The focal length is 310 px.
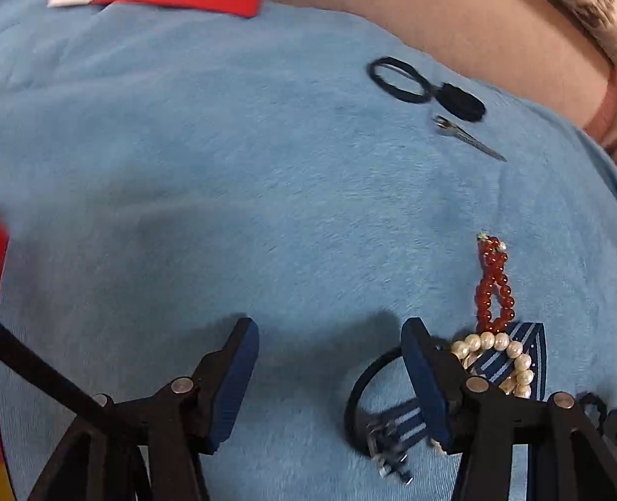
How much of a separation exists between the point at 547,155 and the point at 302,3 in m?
0.34

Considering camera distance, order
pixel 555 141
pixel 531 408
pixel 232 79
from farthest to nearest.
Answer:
pixel 555 141, pixel 232 79, pixel 531 408

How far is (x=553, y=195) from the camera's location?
240mm

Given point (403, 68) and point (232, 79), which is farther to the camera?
point (403, 68)

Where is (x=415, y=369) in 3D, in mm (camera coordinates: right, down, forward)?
(36, 41, 95)

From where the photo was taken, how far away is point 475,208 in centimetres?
18.8

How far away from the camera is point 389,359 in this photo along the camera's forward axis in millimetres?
130

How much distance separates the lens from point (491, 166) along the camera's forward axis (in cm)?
21.7

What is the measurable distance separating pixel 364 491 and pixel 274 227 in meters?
0.13

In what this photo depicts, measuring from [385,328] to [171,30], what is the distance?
25.0 centimetres

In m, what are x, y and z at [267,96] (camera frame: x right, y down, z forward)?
(-0.026, -0.091, 0.167)

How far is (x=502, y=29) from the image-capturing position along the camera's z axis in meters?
0.26

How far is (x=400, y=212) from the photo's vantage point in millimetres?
162

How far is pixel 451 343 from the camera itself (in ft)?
0.47

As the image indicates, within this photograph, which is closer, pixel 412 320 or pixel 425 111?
pixel 412 320

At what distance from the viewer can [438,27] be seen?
27.6 centimetres

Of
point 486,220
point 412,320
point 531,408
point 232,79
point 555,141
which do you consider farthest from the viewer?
point 555,141

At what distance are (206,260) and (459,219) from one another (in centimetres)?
14.9

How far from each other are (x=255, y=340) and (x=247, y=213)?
0.06 meters

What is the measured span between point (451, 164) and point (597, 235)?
0.26m

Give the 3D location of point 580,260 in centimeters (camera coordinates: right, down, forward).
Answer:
(26.6, 1.1, 21.6)

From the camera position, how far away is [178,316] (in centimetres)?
11.3

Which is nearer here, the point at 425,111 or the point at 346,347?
the point at 346,347
